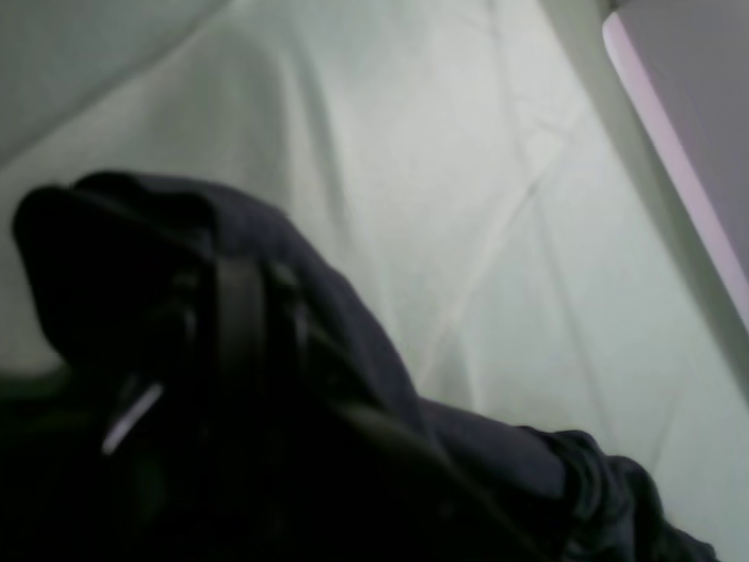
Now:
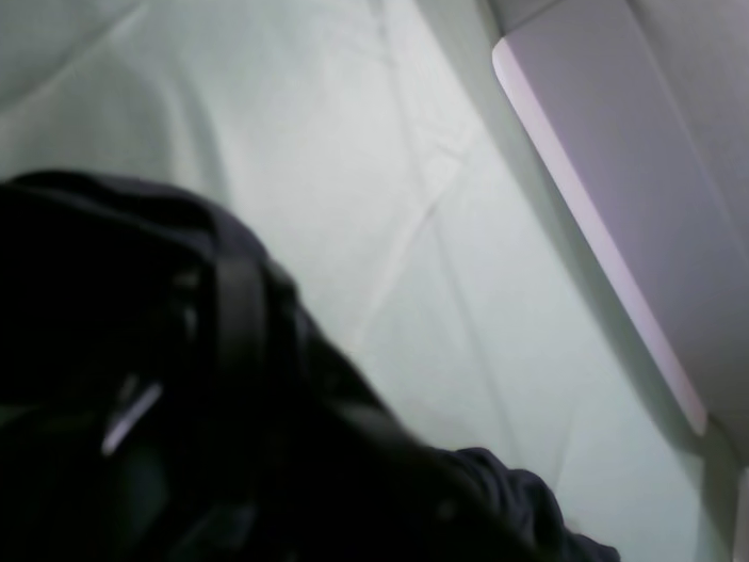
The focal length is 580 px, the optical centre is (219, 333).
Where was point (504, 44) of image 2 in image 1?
[615, 18]
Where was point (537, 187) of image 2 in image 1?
[642, 168]
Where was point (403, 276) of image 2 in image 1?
[503, 253]
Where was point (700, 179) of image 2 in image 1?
out of view
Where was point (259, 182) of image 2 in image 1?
[367, 153]
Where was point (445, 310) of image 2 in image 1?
[544, 289]
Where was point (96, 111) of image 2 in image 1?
[219, 78]
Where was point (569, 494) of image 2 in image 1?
[666, 486]
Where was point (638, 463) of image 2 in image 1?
[735, 460]
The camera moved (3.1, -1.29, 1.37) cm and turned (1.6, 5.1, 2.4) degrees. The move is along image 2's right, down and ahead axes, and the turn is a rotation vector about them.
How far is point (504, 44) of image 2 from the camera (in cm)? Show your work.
Match in image 1: (615, 18)
Lens distortion: small
Without the rotation = (615, 18) rotated by (-1.6, -5.1, -2.4) degrees = (527, 40)
Shift in x = 527 - 504 = 23 px
Pixels from centre = 527 - 219 = 308 px
Depth = (focal length * move right - pixels from centre * move ahead) / shift = (580 * 3.1 - 308 * 1.37) / 23 = (1798 - 421.96) / 23 = 1376.04 / 23 = 59.8 cm
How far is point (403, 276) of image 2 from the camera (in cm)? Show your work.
Match in image 1: (503, 253)
Lens distortion: small
Without the rotation = (503, 253) rotated by (-1.6, -5.1, -2.4) degrees = (438, 262)
Shift in x = 438 - 403 = 35 px
Pixels from centre = 438 - 219 = 219 px
Depth = (focal length * move right - pixels from centre * move ahead) / shift = (580 * 3.1 - 219 * 1.37) / 35 = (1798 - 300.03) / 35 = 1497.97 / 35 = 42.8 cm
